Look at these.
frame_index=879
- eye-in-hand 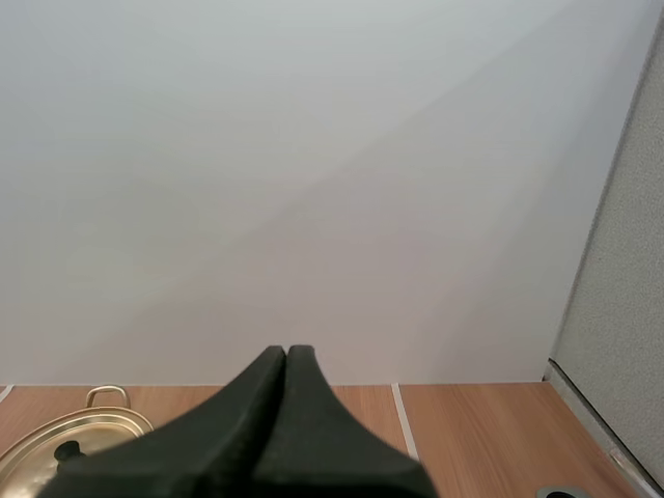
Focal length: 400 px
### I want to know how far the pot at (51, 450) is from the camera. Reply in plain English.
Looks like 45.5cm.

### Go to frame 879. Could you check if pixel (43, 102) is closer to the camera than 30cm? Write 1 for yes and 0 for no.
0

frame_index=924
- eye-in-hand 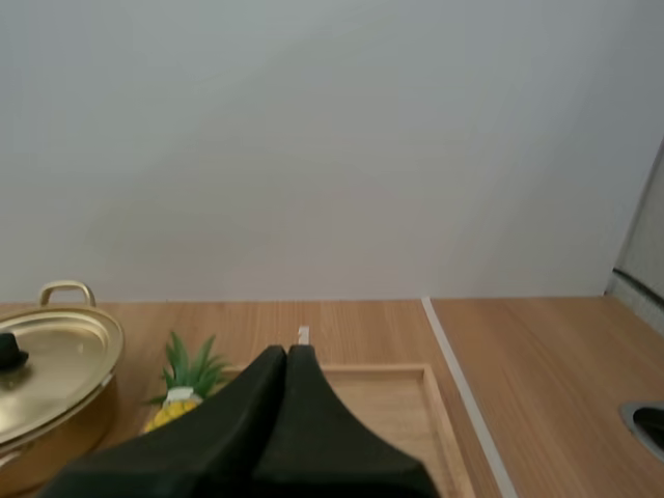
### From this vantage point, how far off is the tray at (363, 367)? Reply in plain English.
Roughly 39.9cm.

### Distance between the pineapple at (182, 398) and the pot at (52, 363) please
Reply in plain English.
11.9cm

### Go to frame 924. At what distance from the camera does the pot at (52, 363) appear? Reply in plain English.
About 33.1cm from the camera.

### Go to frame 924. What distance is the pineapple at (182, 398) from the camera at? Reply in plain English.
It's 31.2cm away.

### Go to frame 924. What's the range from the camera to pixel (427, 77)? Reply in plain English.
About 42.3cm.

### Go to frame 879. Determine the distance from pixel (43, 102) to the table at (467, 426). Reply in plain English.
Around 69.9cm, point to point.

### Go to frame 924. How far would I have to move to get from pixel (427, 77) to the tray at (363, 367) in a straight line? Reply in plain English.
Best guess: 30.9cm.

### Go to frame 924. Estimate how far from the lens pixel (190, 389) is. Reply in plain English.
I'd estimate 31.8cm.

